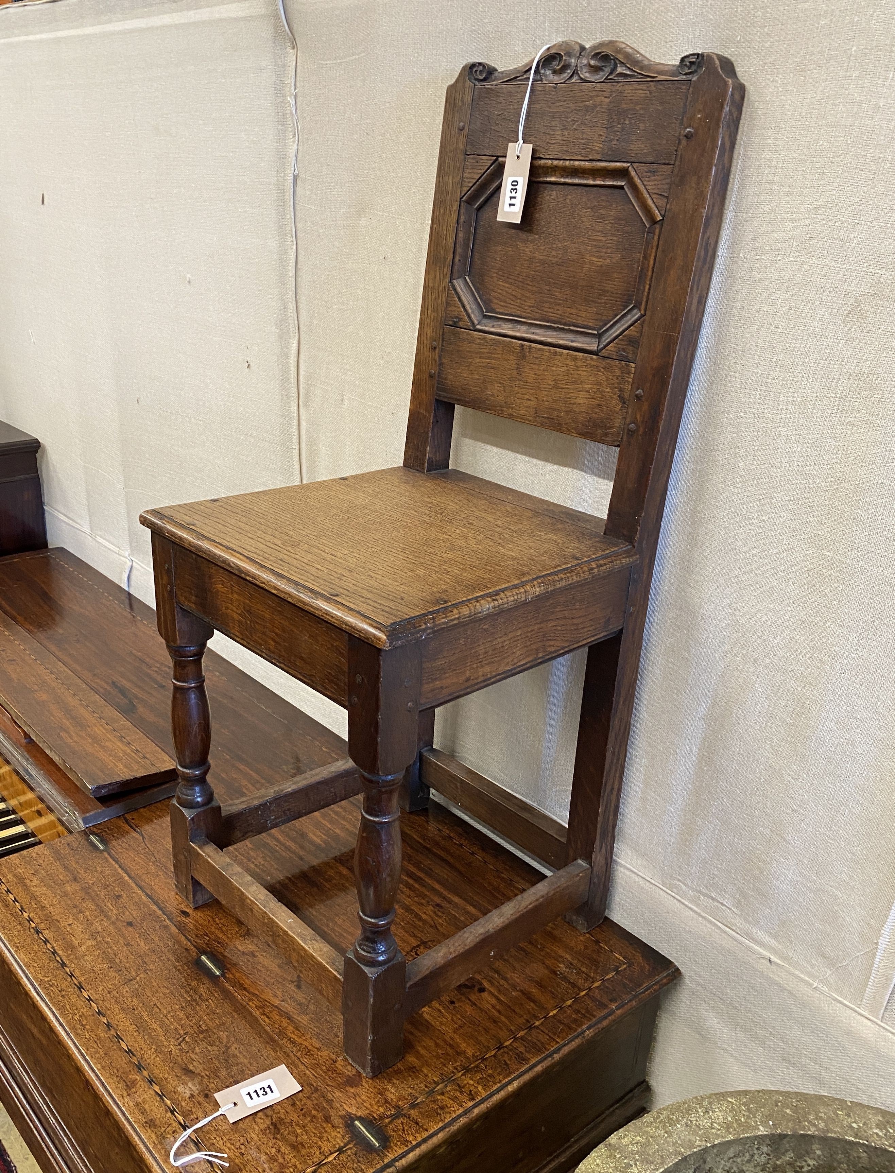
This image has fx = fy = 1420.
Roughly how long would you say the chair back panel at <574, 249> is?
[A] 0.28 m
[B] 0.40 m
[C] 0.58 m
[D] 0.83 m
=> [B]
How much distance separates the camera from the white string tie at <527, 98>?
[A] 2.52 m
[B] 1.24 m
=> [B]
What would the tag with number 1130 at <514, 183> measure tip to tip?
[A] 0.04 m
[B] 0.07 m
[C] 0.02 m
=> [B]
